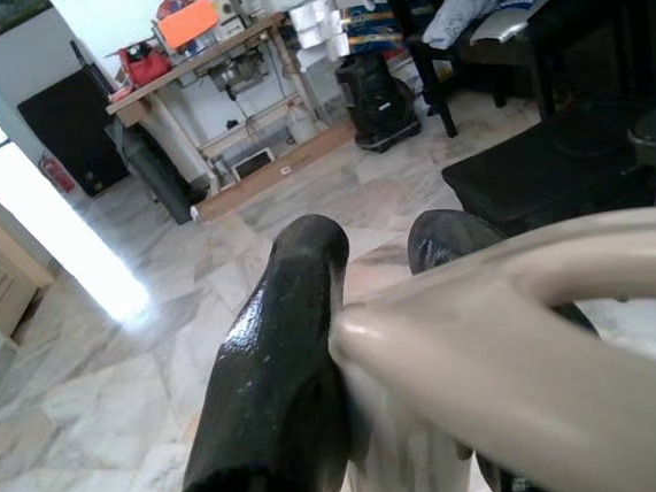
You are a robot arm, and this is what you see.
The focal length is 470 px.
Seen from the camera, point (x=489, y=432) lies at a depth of 79 millimetres.
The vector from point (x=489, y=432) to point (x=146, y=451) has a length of 1444 millimetres.
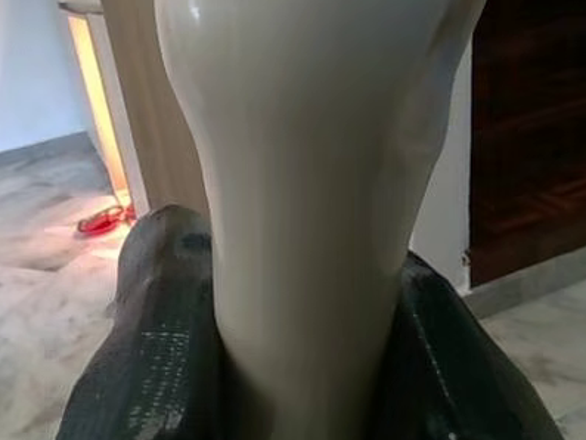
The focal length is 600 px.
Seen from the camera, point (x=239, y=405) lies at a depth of 68 millimetres.
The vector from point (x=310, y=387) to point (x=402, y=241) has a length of 19 millimetres.
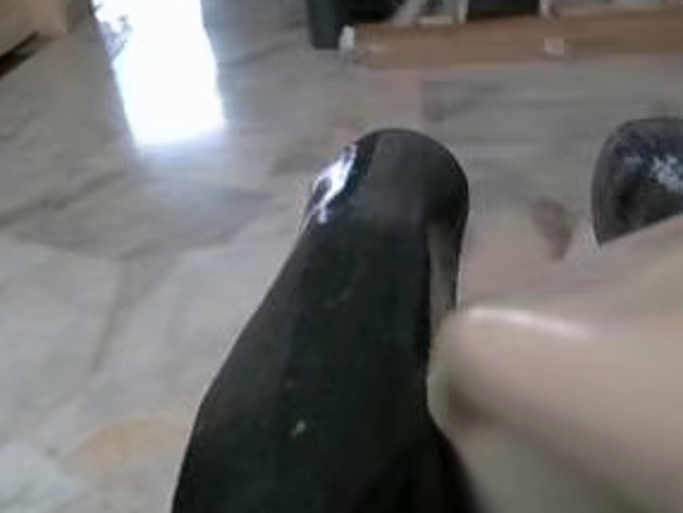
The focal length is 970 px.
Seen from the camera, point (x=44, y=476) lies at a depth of 1375 millimetres.
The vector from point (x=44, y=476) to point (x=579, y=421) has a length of 1381 millimetres.
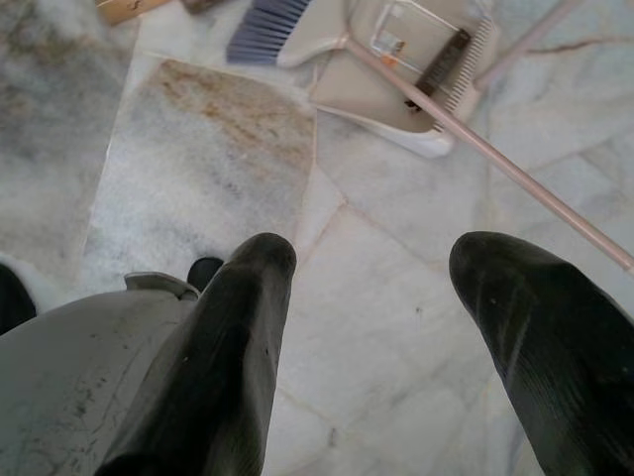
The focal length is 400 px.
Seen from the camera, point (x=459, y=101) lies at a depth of 661 millimetres.
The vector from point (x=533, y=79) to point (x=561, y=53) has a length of 89 millimetres.
